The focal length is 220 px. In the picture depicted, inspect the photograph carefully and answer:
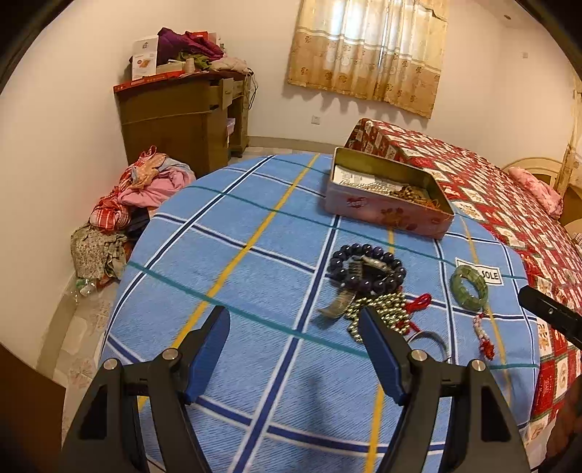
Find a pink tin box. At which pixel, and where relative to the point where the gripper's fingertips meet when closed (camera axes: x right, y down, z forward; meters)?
(386,209), offset (0.127, -0.091, 0.153)

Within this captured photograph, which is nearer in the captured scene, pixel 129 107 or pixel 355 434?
pixel 355 434

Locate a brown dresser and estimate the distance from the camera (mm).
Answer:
[182, 116], 877 mm

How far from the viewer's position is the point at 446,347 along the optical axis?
0.167m

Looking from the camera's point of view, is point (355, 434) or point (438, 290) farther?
point (438, 290)

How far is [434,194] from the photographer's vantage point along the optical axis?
1.122 feet

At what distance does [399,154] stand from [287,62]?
5.315 feet

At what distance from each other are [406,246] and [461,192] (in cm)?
42.7

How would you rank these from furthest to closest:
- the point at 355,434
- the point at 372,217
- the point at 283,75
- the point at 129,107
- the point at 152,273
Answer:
the point at 283,75 → the point at 129,107 → the point at 372,217 → the point at 152,273 → the point at 355,434

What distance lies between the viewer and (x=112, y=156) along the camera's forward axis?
85.1 centimetres

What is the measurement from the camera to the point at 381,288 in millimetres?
195

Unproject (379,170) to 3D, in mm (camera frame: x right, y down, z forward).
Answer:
(167, -156, 392)

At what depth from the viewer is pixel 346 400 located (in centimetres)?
13.1

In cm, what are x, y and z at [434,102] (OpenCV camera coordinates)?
(147.7, -155.4, 159.8)

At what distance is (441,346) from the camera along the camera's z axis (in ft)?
0.553

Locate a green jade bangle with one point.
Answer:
(469, 287)

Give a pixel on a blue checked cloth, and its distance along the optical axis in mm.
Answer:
(236,255), 222 mm

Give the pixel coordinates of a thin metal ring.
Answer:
(429,340)

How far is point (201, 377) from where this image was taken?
68mm

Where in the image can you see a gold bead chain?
[378,309]

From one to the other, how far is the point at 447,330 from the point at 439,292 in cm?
5.1

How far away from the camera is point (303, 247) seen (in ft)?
0.808

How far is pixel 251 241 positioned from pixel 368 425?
0.207 metres
